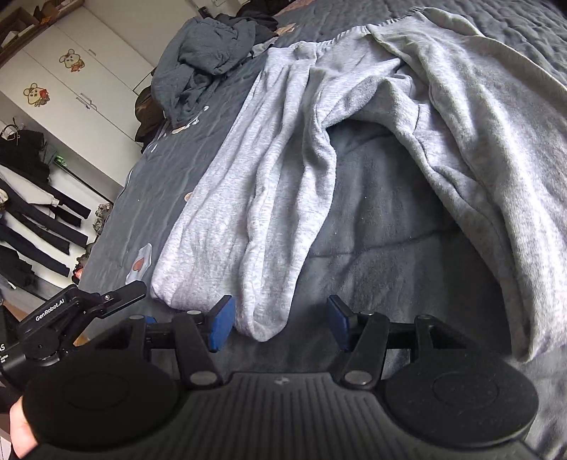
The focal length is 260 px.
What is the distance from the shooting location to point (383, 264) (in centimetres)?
15.5

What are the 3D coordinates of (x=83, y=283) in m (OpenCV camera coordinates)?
(-0.494, 0.112, 0.517)

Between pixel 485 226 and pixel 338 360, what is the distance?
0.370 feet

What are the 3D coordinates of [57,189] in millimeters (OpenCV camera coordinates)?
(-1837, -407, 1566)

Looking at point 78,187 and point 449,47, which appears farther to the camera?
point 78,187

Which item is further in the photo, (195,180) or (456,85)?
(195,180)

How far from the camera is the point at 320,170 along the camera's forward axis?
0.20 meters

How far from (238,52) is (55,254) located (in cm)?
212.8

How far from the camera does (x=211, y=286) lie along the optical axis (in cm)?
21.3

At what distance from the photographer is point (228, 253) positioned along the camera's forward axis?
226 mm

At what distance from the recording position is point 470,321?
105 millimetres

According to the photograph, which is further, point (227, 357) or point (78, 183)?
point (78, 183)

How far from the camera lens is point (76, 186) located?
1.71m

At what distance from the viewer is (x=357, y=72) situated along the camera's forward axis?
0.704 feet

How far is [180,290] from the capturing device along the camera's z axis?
23.5cm

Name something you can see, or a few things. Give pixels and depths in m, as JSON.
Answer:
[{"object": "grey sweatpants", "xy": [269, 184], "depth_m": 0.235}]

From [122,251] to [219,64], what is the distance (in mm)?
480

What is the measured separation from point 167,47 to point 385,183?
73.5 cm
